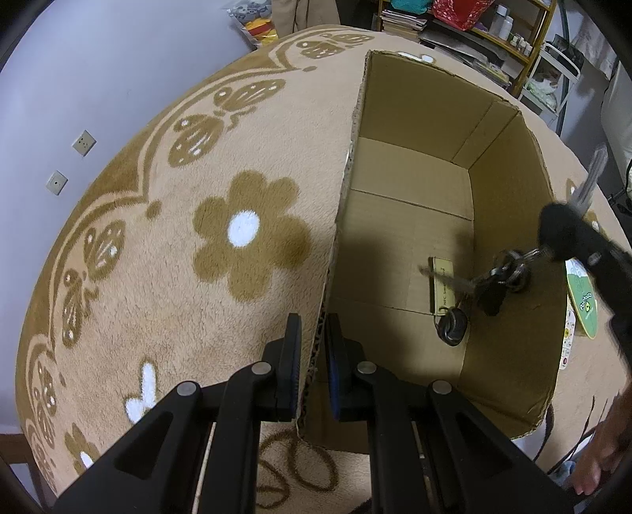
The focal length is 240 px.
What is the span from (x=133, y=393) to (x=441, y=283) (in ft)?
1.029

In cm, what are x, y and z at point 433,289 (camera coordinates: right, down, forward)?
(10.3, 2.7, 18.9)

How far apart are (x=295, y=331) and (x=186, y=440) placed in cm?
6.4

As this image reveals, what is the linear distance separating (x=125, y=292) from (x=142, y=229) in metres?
0.072

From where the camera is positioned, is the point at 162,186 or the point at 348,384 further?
the point at 162,186

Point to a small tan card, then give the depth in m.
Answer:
(442,285), 0.188 m

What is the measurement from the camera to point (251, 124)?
0.257 m

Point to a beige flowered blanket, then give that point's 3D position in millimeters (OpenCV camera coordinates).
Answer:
[221,237], at (-83, -19, 212)

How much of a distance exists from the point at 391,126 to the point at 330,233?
122 mm

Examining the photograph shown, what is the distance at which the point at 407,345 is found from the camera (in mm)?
179

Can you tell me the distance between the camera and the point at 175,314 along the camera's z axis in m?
0.192

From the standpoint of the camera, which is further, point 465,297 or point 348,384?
point 465,297

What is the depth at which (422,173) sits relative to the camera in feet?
0.720

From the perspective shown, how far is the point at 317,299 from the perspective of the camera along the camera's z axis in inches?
7.56

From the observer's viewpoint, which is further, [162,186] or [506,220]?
[162,186]

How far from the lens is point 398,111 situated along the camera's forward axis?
182mm

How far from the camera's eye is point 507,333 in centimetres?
12.9

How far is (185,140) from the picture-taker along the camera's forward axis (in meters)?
0.264

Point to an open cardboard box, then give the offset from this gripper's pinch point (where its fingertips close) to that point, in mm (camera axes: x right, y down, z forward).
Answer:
(399, 189), offset (82, -99, 84)

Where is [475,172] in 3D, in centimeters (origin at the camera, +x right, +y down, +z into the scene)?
(17.4, -9.1, 20.7)
